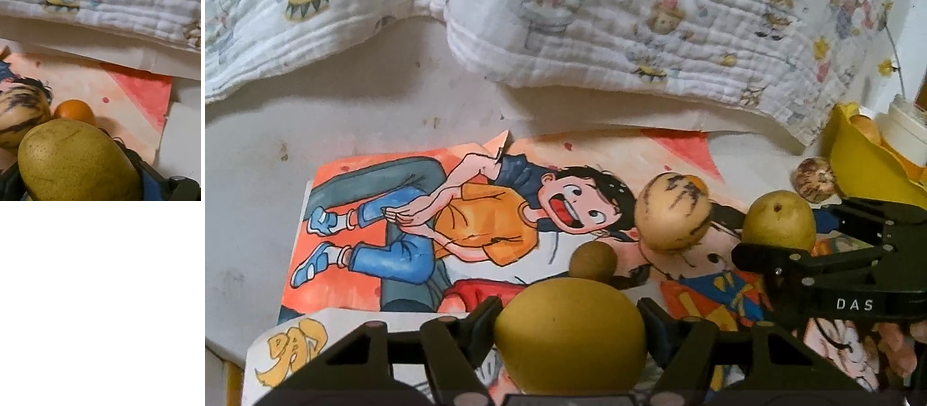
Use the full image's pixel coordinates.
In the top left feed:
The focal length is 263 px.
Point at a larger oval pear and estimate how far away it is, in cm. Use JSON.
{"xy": [79, 172], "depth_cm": 10.6}
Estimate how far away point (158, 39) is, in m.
0.212
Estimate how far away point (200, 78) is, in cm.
23.2
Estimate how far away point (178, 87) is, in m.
0.255
